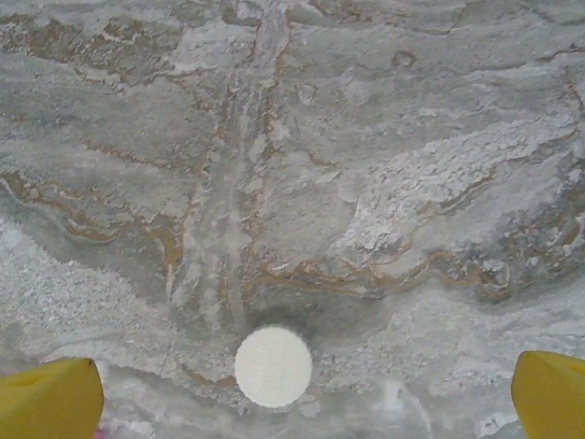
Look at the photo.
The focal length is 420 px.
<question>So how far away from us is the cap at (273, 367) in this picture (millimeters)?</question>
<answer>219 mm.</answer>
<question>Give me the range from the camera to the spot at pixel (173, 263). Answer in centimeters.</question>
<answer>24.3 cm.</answer>
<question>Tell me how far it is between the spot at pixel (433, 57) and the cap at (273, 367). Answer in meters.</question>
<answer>0.203 m.</answer>
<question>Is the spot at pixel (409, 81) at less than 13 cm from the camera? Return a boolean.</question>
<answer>False</answer>
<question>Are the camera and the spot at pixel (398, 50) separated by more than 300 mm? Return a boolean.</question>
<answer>False</answer>
